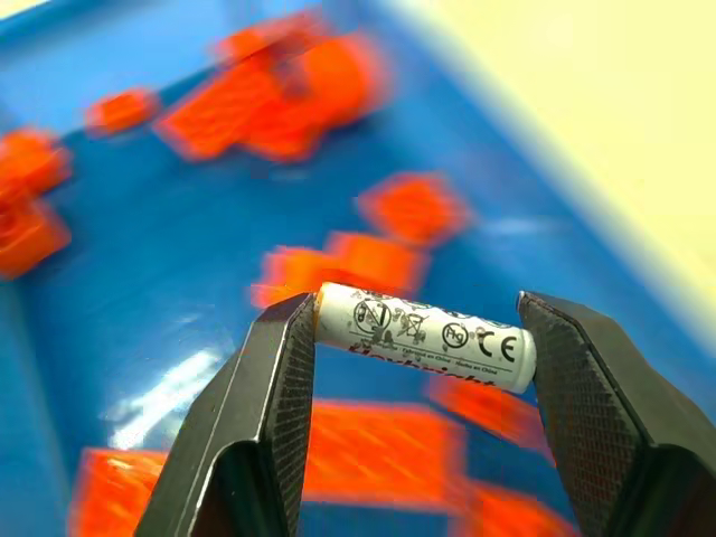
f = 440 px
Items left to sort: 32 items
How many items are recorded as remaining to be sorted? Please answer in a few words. 32 items
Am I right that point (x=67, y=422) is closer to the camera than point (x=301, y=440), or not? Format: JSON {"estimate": false}
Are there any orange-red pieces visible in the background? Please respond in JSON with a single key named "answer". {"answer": "yes"}
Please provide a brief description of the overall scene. A dark two-fingered gripper holds a small white cylindrical battery printed with symbols and text. Behind it, out of focus, is a blue tray or bin containing a number of orange-red block-like pieces. A pale yellow surface is visible in the upper right.
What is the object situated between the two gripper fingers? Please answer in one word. Battery
